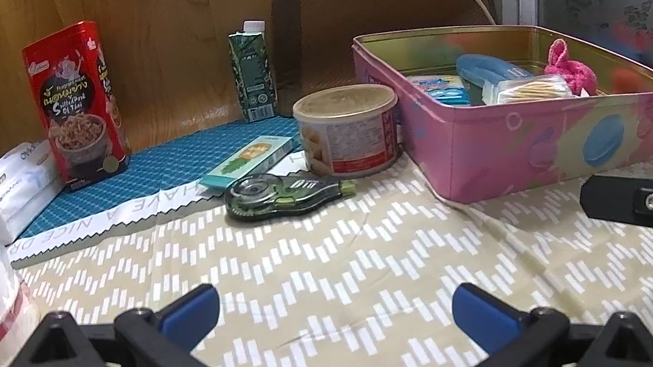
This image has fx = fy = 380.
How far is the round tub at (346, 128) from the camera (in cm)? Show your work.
Actual size ≈ 7.6 cm
Edges: (301, 141), (396, 123)
Size in pixels = sqrt((396 - 301)^2 + (141 - 123)^2) = 97 px
Distance from the camera = focal length * actual size / size in pixels = 380 * 7.6 / 97 = 29.8 cm
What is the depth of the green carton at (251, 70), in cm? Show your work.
Actual size ≈ 4.6 cm
Edges: (233, 74), (270, 68)
Size in pixels = sqrt((270 - 233)^2 + (74 - 68)^2) = 37 px
Distance from the camera = focal length * actual size / size in pixels = 380 * 4.6 / 37 = 47.2 cm
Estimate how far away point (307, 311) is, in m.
0.19
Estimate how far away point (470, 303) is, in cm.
12.0
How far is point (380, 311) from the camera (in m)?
0.18
